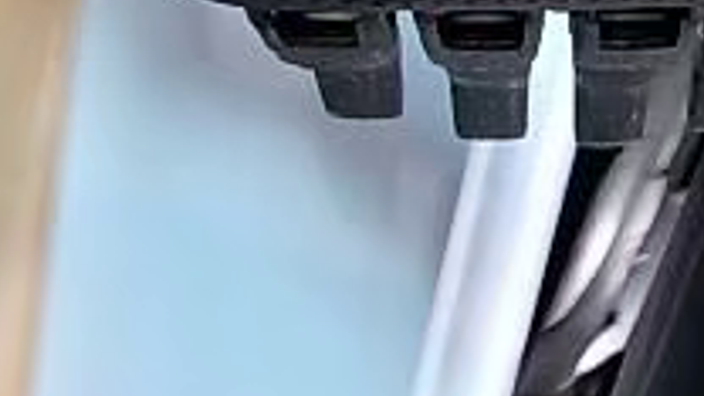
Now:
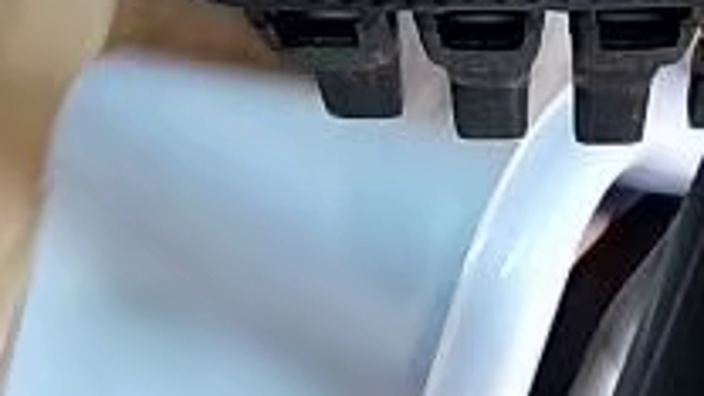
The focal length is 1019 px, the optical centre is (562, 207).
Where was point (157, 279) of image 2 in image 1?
[192, 3]
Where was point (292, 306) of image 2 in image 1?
hidden
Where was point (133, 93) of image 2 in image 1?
out of view
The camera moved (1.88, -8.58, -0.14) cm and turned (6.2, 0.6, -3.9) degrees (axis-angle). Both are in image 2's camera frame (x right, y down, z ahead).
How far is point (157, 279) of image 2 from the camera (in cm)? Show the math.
Match in image 1: (192, 3)
Lens distortion: small
With the camera's turn undone = (192, 3) rotated by (-6.2, -0.6, 3.9) degrees = (197, 90)
Parallax in y = 90 - 279 = -189 px
Pixels from centre = 90 - 207 = -117 px
Depth = (focal length * move down - pixels from centre * move ahead) / parallax = (1019 * (-8.58) - (-117) * (-0.14)) / (-189) = (-8743.02 - 16.38) / (-189) = -8759.4 / (-189) = 46.3 cm
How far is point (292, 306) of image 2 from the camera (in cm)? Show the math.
Match in image 1: hidden, so can't triangulate
Depth by eye ~ 40.8 cm
